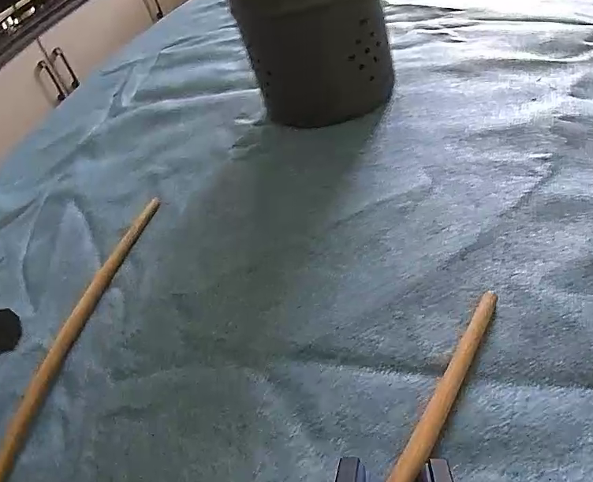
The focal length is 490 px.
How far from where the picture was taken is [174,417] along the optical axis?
0.518ft

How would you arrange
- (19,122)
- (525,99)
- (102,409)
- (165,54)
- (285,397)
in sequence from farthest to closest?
(19,122) → (165,54) → (525,99) → (102,409) → (285,397)

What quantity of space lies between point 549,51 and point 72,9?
1234mm

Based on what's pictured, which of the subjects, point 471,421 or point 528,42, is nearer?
point 471,421

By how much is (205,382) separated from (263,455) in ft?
0.123

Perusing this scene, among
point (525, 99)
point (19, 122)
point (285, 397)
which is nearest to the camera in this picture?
point (285, 397)

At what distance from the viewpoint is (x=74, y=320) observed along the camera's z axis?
0.210 metres

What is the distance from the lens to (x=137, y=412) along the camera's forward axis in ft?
0.539

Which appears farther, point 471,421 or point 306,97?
point 306,97

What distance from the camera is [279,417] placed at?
145 millimetres

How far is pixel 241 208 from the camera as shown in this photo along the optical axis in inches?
8.91

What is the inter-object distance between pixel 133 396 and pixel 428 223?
0.131m

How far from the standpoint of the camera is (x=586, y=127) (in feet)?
0.656

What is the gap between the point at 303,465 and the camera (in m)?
0.131

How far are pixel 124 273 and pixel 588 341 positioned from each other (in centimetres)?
19.9

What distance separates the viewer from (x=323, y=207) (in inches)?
8.23

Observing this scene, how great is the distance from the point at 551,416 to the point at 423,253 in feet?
0.250

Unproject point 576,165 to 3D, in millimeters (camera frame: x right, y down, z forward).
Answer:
(118, -38, 185)

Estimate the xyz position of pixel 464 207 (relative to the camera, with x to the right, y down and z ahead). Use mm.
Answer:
(66, -15, 185)

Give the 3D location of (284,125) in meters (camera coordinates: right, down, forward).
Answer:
(-0.008, -0.065, 0.267)

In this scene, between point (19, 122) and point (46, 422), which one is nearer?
point (46, 422)

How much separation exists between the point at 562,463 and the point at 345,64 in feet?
0.657

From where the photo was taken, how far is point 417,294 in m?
0.162
